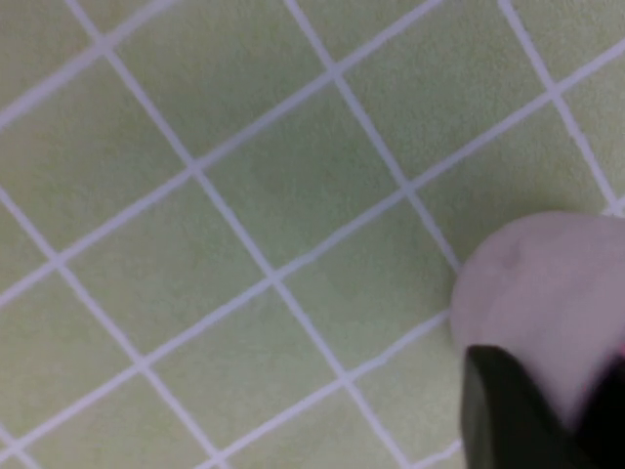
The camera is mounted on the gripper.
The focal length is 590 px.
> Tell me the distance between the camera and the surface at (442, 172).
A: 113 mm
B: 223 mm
B
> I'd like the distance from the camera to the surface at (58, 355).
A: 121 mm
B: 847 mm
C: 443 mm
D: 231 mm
D
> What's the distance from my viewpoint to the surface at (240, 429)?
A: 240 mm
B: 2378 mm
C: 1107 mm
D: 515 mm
A
